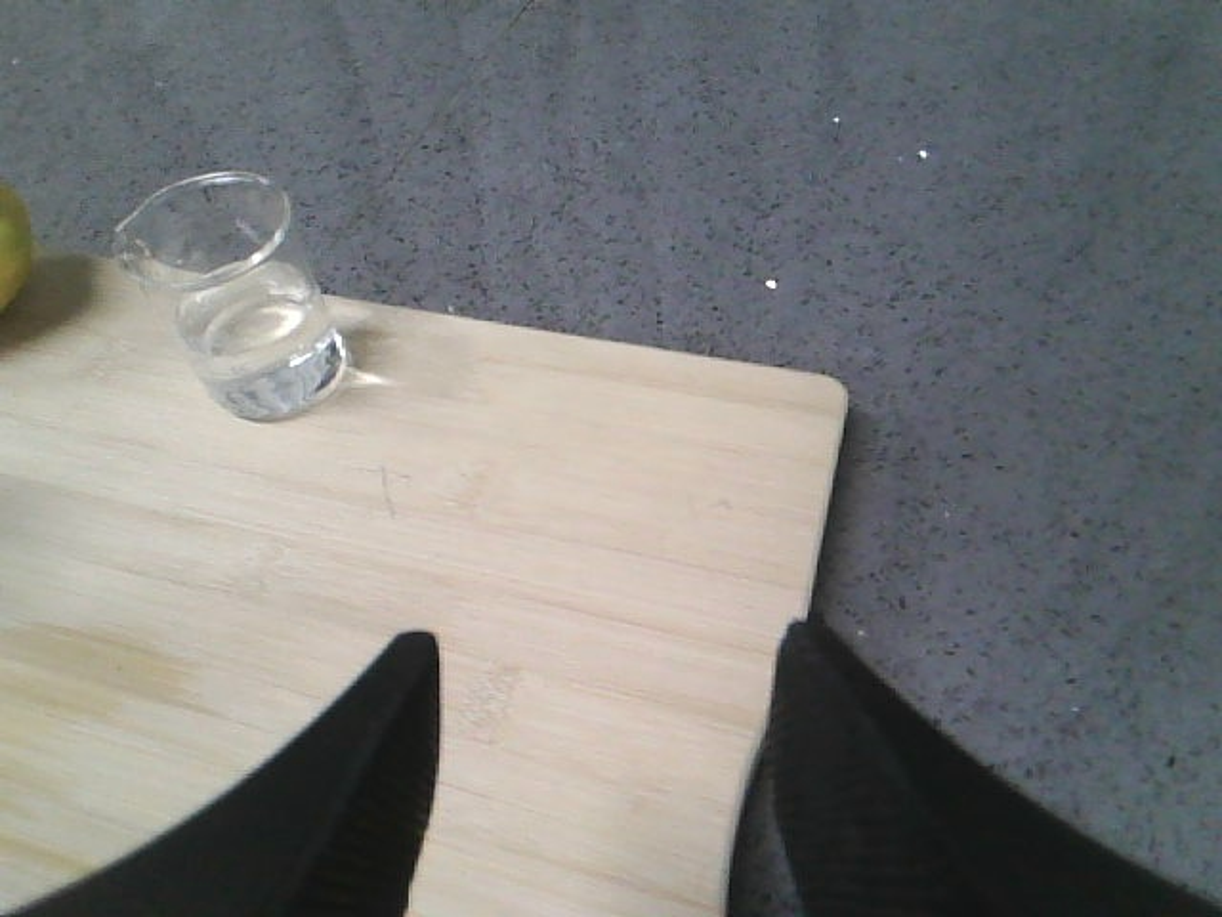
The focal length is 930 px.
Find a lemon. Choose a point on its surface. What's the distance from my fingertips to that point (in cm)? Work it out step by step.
Where the fingertips would meet: pixel (623, 692), depth ≈ 11.7 cm
Lemon: pixel (14, 218), depth ≈ 31.6 cm
Ahead = object depth - fingertip depth = 31.6 - 11.7 = 19.9 cm
Right of the fingertips ≈ -20.3 cm
Down from the fingertips ≈ -10.5 cm
Straight-line distance = sqrt(ahead^2 + right^2 + down^2) = sqrt(19.9^2 + (-20.3)^2 + (-10.5)^2) = 30.3 cm
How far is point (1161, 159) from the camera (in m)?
0.378
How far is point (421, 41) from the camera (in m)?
0.484
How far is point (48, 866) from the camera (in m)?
0.212
